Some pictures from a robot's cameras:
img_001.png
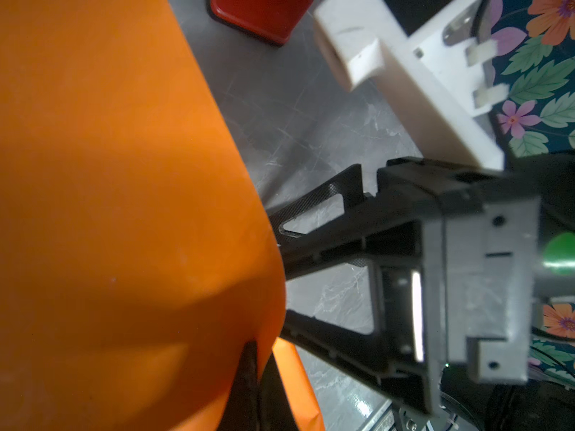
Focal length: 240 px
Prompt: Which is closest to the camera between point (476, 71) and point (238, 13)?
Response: Point (476, 71).

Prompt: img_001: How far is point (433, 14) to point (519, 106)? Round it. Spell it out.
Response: Fifty-one centimetres.

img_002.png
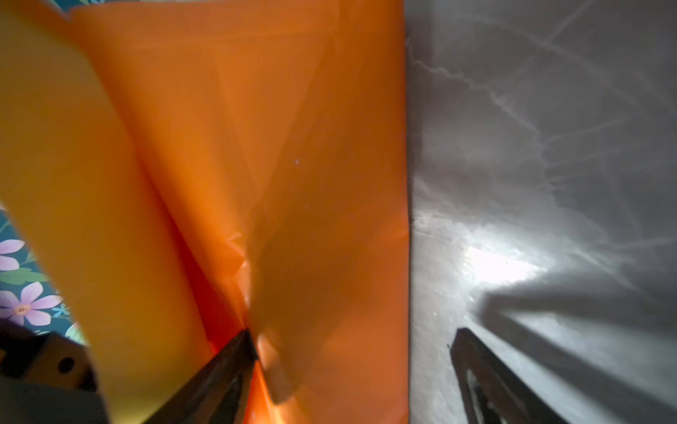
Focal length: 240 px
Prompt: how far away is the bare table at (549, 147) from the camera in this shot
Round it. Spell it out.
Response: Six centimetres.

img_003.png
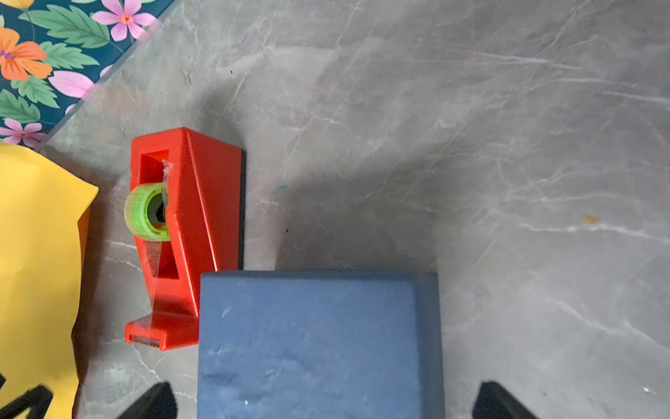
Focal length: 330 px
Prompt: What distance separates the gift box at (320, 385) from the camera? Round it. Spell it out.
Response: Fifteen centimetres.

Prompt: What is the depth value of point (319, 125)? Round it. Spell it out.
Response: Twenty-five centimetres.

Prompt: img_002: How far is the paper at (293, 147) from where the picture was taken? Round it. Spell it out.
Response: Seven centimetres.

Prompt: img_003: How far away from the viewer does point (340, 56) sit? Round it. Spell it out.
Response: Twenty-five centimetres.

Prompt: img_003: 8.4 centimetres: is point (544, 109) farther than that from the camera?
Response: Yep.

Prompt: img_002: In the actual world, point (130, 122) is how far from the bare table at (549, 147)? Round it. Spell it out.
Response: Eleven centimetres.

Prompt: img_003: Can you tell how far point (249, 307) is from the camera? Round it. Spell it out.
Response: Eighteen centimetres.

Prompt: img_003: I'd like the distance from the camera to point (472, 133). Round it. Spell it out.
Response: Twenty-one centimetres.

